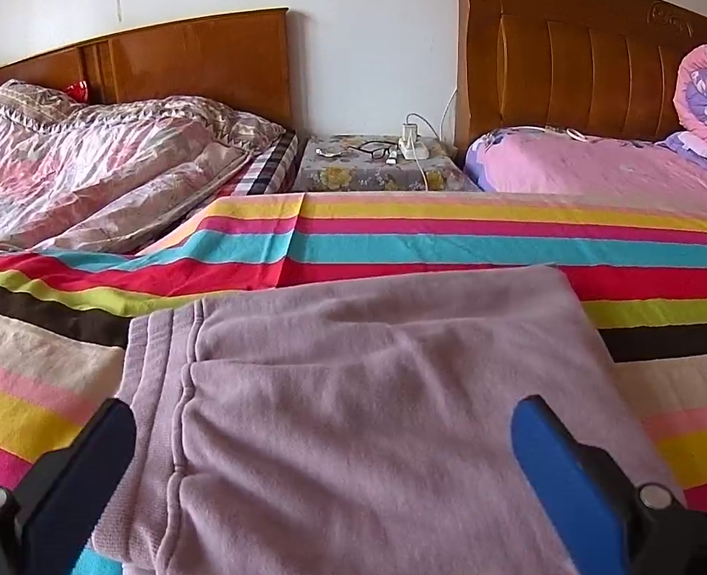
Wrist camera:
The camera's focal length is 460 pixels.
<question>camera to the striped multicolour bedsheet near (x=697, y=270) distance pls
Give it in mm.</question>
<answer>455 mm</answer>
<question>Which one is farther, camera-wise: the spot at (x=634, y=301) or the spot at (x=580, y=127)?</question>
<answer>the spot at (x=580, y=127)</answer>
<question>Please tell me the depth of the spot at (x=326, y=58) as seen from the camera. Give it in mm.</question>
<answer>1477 mm</answer>
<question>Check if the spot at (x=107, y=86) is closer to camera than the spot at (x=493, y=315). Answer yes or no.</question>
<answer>no</answer>
